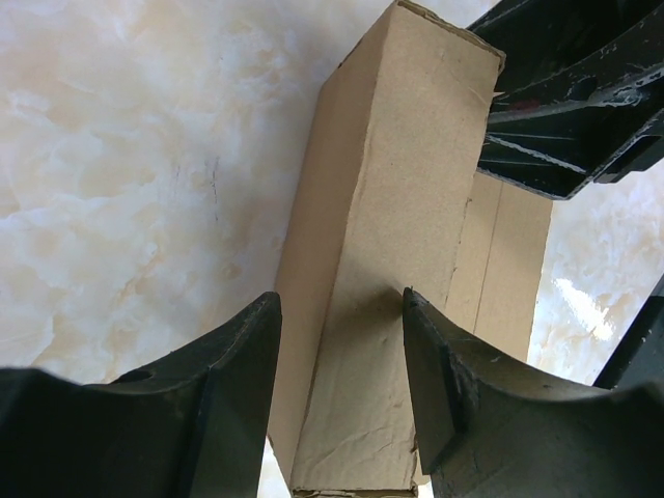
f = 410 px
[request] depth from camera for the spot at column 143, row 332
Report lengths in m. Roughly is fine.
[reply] That's 0.20 m.
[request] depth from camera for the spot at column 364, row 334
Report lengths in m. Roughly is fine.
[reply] That's 0.14 m.
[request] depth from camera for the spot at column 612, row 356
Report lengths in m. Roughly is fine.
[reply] That's 0.33 m.
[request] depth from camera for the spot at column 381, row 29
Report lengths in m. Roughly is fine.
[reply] That's 0.15 m.
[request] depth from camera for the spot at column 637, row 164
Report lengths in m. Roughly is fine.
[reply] That's 0.17 m.
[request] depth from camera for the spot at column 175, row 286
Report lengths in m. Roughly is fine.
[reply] That's 0.20 m.
